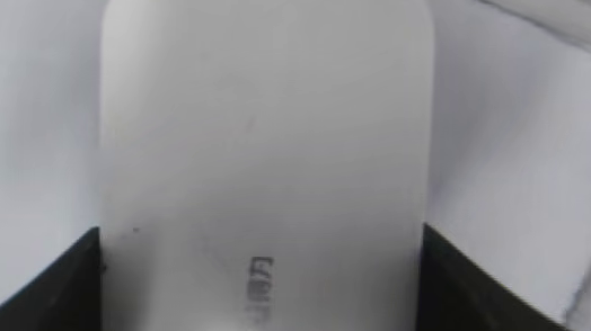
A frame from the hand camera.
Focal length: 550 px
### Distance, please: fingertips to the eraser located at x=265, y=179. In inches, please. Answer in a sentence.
The separation between the fingertips and the eraser located at x=265, y=179 measures 1.1 in.

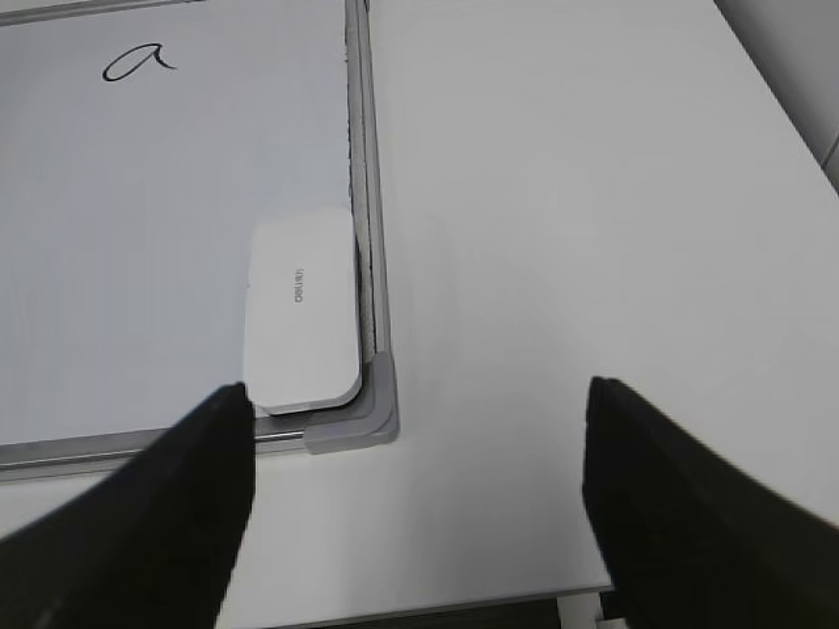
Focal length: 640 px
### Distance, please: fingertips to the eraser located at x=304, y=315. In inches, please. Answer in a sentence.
The separation between the fingertips and the eraser located at x=304, y=315 measures 9.6 in.

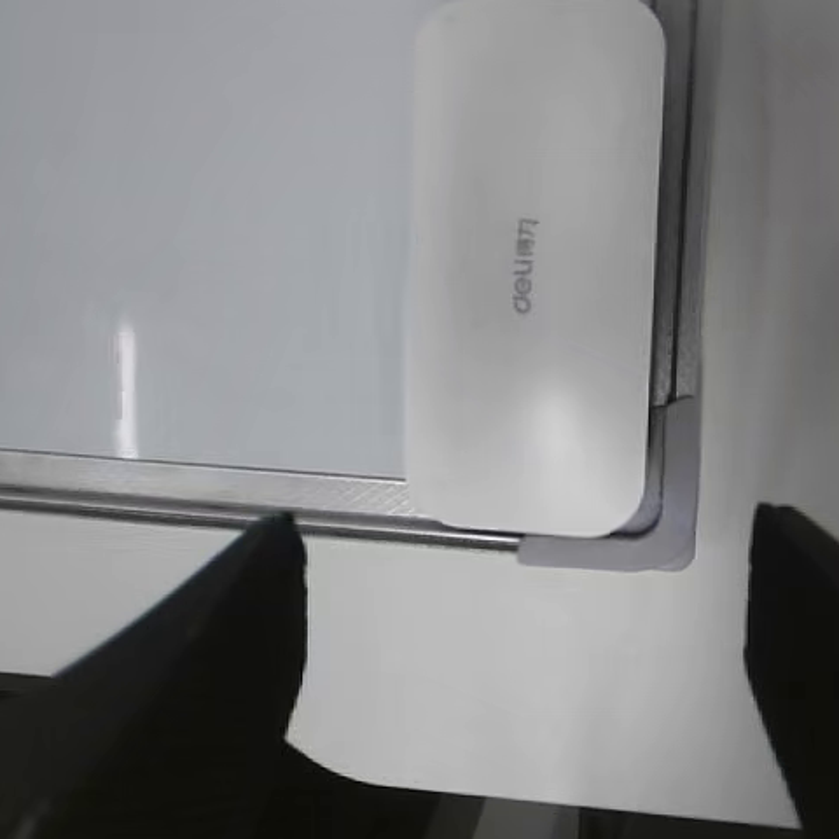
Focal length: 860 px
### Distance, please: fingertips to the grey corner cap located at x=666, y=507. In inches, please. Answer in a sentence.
The separation between the fingertips and the grey corner cap located at x=666, y=507 measures 4.4 in.

